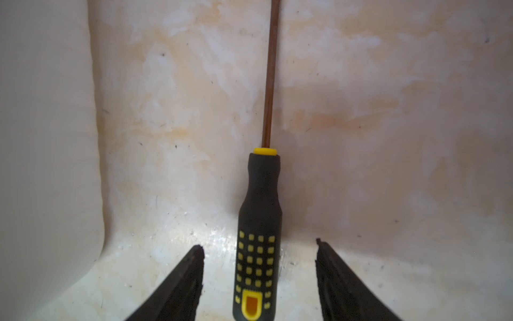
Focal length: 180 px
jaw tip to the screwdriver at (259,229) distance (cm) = 1.8
